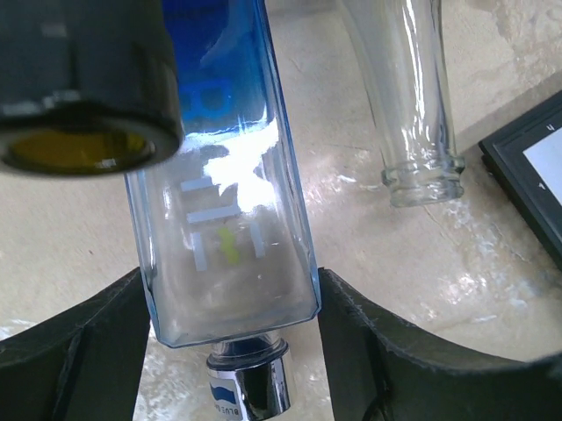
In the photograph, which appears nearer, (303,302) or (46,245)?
(303,302)

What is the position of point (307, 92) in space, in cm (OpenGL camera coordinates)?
(1.4, 6.4, -20.6)

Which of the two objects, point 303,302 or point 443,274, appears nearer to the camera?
point 303,302

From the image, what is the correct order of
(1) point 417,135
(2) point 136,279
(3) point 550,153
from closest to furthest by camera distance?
(2) point 136,279 < (1) point 417,135 < (3) point 550,153

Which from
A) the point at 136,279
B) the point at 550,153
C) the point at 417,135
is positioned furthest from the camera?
the point at 550,153

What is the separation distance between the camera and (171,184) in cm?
12.5

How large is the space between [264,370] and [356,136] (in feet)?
0.42

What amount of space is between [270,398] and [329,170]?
0.12m

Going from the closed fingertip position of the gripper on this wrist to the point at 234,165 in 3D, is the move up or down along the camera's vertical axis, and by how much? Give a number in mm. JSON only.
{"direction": "up", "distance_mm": 41}

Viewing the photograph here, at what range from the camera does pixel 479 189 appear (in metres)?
0.20

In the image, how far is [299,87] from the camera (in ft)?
0.68

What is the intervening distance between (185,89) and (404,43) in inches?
3.58

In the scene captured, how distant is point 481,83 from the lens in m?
0.21

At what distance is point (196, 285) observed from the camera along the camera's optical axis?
4.90 inches

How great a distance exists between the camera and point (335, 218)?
199 millimetres

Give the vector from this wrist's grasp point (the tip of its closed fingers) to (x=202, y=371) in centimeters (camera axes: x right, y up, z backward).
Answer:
(-2.2, -5.6, -4.0)

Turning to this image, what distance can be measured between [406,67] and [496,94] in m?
0.09

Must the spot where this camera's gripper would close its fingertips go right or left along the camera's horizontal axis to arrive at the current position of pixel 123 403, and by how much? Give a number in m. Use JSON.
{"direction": "left", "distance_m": 0.028}

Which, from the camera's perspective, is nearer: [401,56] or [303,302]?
[303,302]

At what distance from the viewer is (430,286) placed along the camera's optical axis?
0.647 feet

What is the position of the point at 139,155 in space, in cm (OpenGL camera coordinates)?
(-2.1, 0.8, -5.4)

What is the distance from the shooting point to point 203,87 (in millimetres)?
128

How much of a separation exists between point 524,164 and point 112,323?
190mm

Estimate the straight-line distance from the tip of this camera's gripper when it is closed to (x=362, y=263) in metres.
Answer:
0.08

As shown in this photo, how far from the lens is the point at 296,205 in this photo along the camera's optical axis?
131mm

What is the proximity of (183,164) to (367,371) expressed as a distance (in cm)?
8.4

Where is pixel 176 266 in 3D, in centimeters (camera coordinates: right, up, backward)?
(-3.6, -1.9, -12.5)
